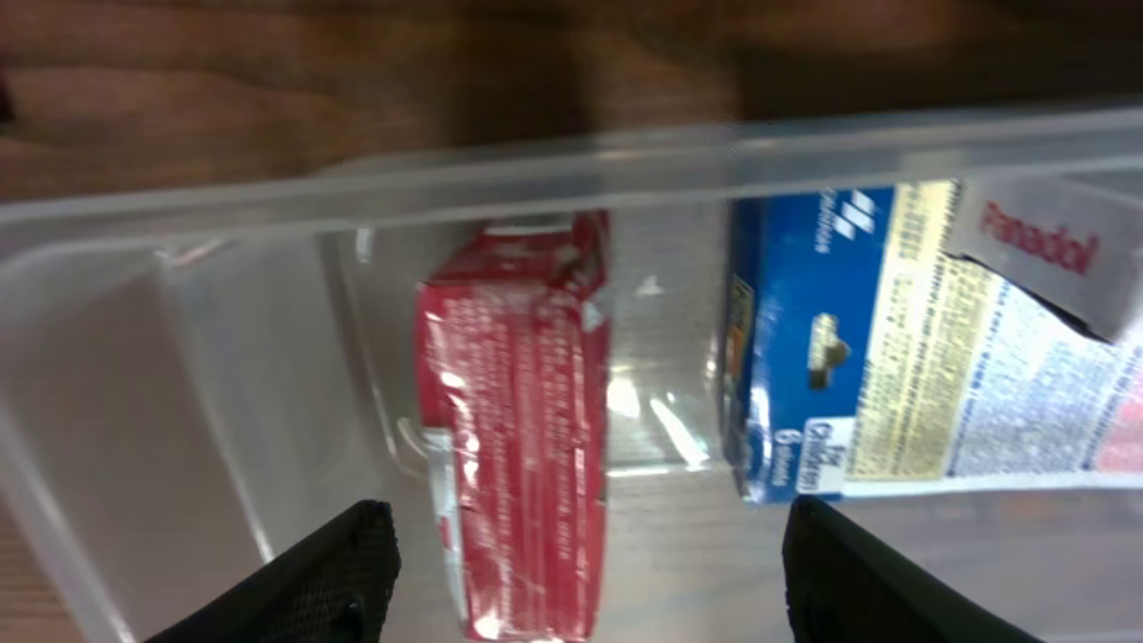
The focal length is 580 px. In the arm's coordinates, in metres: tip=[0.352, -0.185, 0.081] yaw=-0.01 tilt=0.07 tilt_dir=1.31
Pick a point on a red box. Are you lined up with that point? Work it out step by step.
Red box: pixel (486, 368)
Spot straight below the gripper: (568, 319)
Offset right in the picture: about -0.016 m
Offset up in the picture: about 0.015 m (as if seen from straight overhead; perspective puts the point's pixel below the landing spot)
Picture right, in the arm's axes = (cos(yaw), sin(yaw)) = (cos(-0.01), sin(-0.01)) = (1.000, -0.010)
Picture up, in the arm's axes = (-sin(yaw), cos(yaw)) = (0.010, 1.000)
Move = offset right * picture right + offset up * picture up = -0.016 * (1.000, -0.010) + 0.015 * (0.010, 1.000) = (-0.016, 0.015) m
Goal = tip + move = (0.352, -0.185) + (-0.016, 0.015) = (0.336, -0.170) m
Length of the move = sqrt((-0.016)^2 + 0.015^2) = 0.022 m
Lined up (within 0.02 m)? 0.022 >= 0.02, so no
